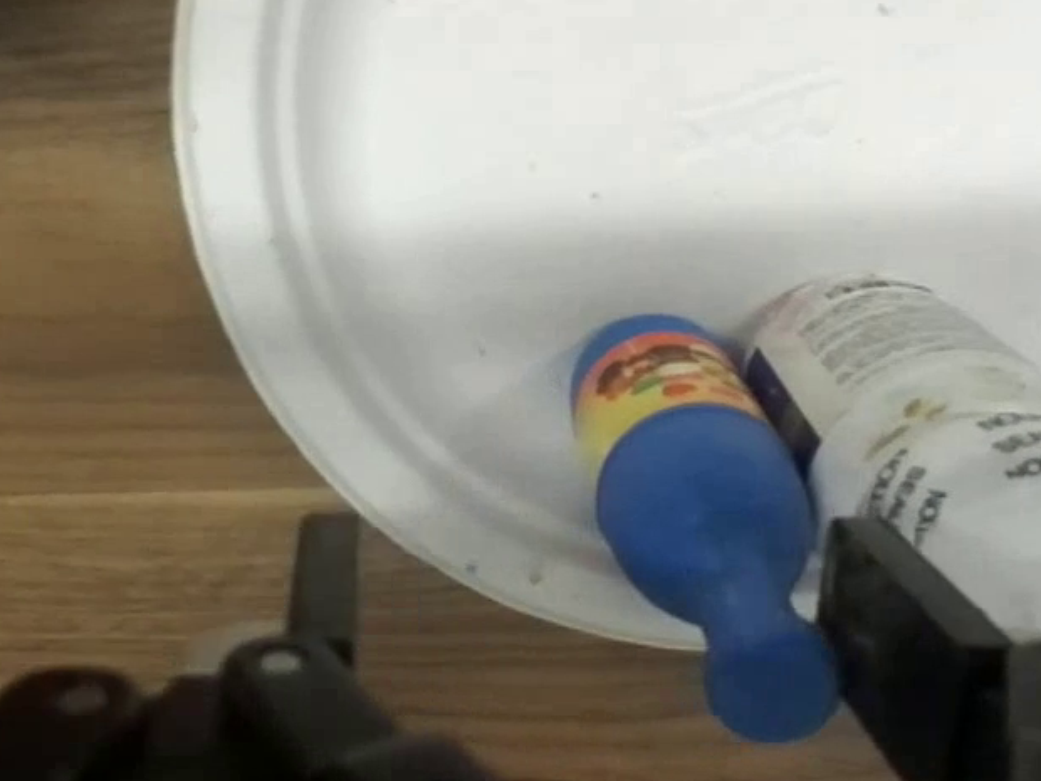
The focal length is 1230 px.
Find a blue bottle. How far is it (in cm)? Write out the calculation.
Position in the image: (704, 504)
Endpoints: (627, 575), (800, 478)
Size in the image = √((800 − 627)² + (575 − 478)²) = 198 px
Physical size ≈ 3.1 cm
Distance = focal length × physical size / size in the image = 1230 × 3.1 / 198 = 19.3 cm
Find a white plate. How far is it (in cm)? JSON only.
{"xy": [659, 56], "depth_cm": 23.1}
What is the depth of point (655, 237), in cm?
24.3
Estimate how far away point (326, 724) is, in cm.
11.1
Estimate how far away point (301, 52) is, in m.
0.225
